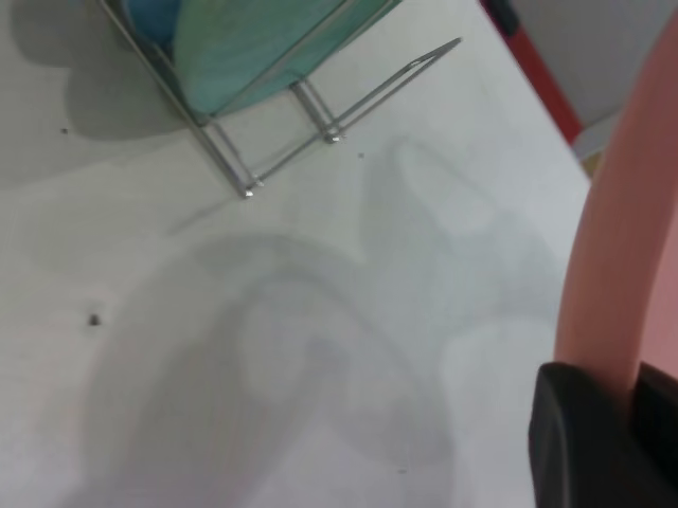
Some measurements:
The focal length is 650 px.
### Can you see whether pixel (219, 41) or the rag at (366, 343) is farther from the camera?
not in view

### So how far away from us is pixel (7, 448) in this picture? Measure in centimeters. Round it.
20

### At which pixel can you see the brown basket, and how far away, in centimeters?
not found

